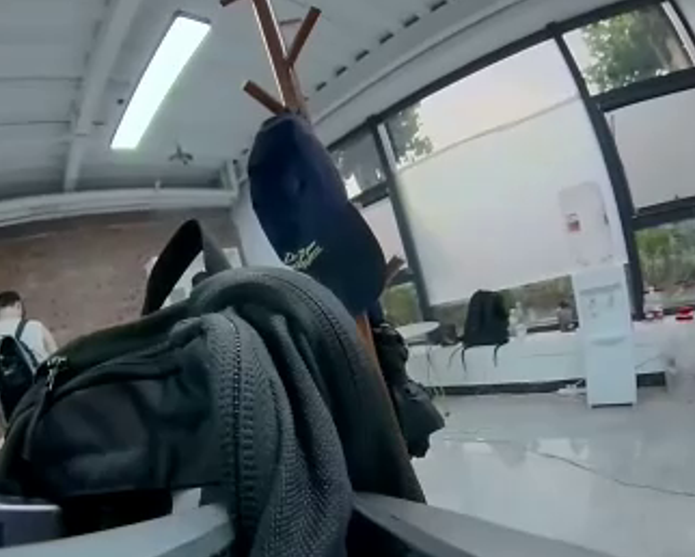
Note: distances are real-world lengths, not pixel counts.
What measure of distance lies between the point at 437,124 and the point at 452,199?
26.10 inches

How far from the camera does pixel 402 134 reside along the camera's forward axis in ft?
9.471

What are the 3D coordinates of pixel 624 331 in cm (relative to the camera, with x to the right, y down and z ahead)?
(155.8, 23.3, 152.5)

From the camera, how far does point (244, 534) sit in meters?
0.079

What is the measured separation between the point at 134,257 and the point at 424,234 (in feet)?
8.978

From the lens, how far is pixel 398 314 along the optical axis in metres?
3.073

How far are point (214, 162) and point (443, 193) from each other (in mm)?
2432

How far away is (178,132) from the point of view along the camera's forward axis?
8.762ft

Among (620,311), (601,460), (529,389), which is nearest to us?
(601,460)

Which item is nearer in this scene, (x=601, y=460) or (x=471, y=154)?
(x=601, y=460)

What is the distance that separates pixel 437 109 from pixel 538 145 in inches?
35.20

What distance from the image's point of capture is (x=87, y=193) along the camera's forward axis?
2367 mm

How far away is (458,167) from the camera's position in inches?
103.10

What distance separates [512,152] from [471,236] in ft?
2.362

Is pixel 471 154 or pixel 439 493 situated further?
pixel 471 154

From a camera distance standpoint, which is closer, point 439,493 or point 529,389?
point 439,493

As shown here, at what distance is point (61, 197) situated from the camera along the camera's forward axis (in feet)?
7.169

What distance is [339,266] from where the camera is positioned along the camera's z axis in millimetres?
410

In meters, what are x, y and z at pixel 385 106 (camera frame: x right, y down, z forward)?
(0.353, -1.573, 2.897)

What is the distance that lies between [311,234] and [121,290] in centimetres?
308.4

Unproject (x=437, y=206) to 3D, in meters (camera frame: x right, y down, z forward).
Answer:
(0.756, -0.621, 2.758)

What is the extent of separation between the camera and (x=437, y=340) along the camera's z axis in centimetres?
277.3

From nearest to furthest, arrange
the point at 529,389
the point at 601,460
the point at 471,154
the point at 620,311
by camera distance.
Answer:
the point at 601,460
the point at 620,311
the point at 529,389
the point at 471,154
